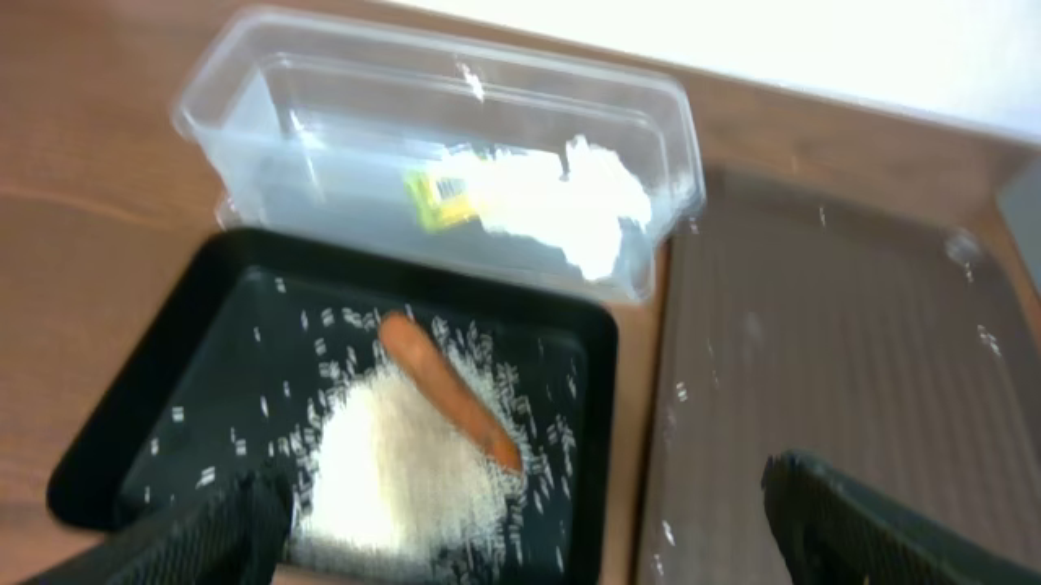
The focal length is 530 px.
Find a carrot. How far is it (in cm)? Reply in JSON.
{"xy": [410, 346], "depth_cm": 31.9}
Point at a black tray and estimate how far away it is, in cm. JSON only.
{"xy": [225, 346], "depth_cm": 33.2}
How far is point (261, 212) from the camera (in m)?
0.359
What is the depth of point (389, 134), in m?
0.449
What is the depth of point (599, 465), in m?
0.310
